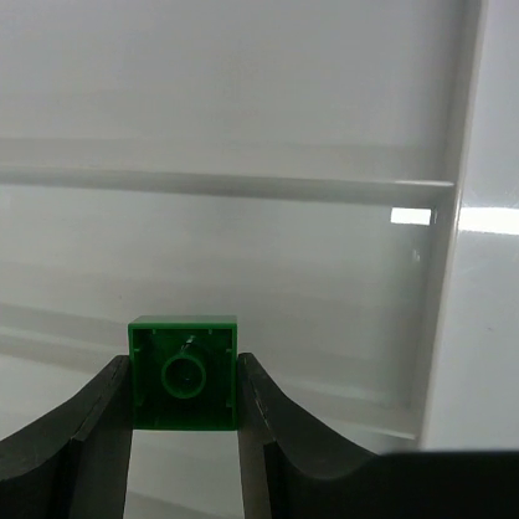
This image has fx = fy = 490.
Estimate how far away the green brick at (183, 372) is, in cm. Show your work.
Actual size ≈ 3.3 cm
Endpoints: (183, 317), (183, 428)
Apparent size = 428 - 317 = 111 px
Distance from the camera = focal length · actual size / apparent size = 490 · 3.3 / 111 = 14.6 cm
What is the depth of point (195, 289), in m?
0.21
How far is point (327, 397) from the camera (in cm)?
19.4
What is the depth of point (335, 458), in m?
0.07
